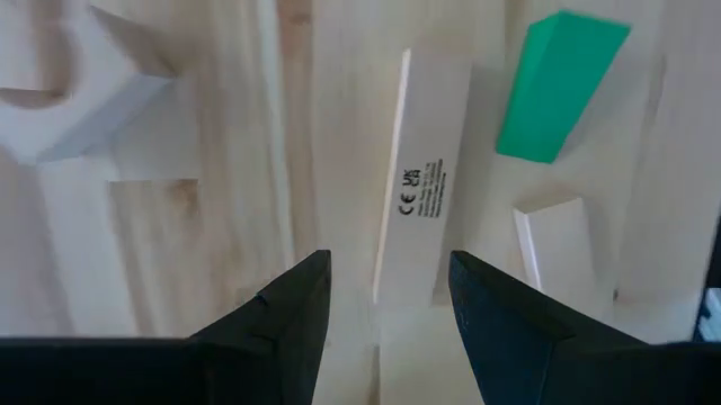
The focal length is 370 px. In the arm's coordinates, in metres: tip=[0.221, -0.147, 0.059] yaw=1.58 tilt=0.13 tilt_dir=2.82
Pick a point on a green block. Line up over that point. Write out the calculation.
Green block: at (559, 83)
Where the gripper would land: (375, 206)
Offset right in the picture ≈ 0.081 m
Offset up in the picture ≈ 0.060 m
Picture right, in the arm's axes = (cos(yaw), sin(yaw)) = (cos(1.58), sin(1.58)) = (-0.009, 1.000)
Picture up, in the arm's axes = (-sin(yaw), cos(yaw)) = (-1.000, -0.009)
Move = offset right × picture right + offset up × picture up = 0.081 × (-0.009, 1.000) + 0.060 × (-1.000, -0.009) = (-0.061, 0.080) m
New position = tip + move = (0.221, -0.147) + (-0.061, 0.080) = (0.160, -0.067) m
Length of the move = √((-0.061)² + 0.080²) = 0.101 m
Lined up before the move (within 0.02 m)? 0.101 ≥ 0.02, so no
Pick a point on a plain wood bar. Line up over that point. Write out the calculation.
Plain wood bar: at (419, 214)
Where the gripper would land: (375, 206)
Offset right in the picture ≈ 0.023 m
Offset up in the picture ≈ -0.004 m
Picture right, in the arm's axes = (cos(yaw), sin(yaw)) = (cos(1.58), sin(1.58)) = (-0.009, 1.000)
Picture up, in the arm's axes = (-sin(yaw), cos(yaw)) = (-1.000, -0.009)
Move = offset right × picture right + offset up × picture up = 0.023 × (-0.009, 1.000) + (-0.004) × (-1.000, -0.009) = (0.004, 0.023) m
New position = tip + move = (0.221, -0.147) + (0.004, 0.023) = (0.225, -0.124) m
Length of the move = √(0.004² + 0.023²) = 0.023 m
Lined up before the move (within 0.02 m)? 0.023 ≥ 0.02, so no
